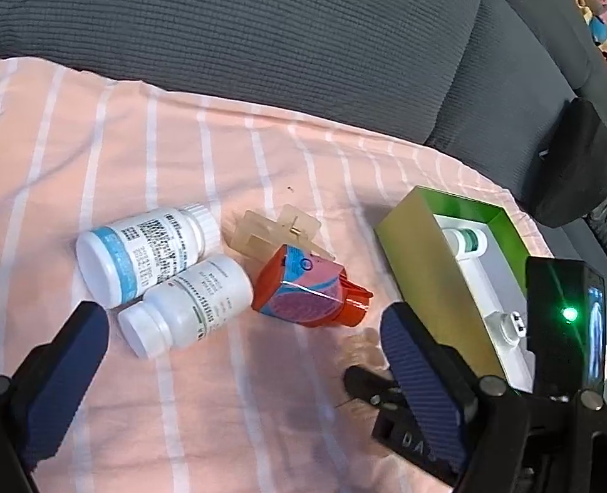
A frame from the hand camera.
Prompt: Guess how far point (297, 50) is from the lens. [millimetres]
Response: 369 millimetres

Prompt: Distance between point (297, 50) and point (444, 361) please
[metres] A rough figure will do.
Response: 0.37 metres

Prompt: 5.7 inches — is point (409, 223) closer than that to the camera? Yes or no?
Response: no

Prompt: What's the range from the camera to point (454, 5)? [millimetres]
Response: 425 millimetres

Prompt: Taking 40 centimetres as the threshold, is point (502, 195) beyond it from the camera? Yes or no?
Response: yes

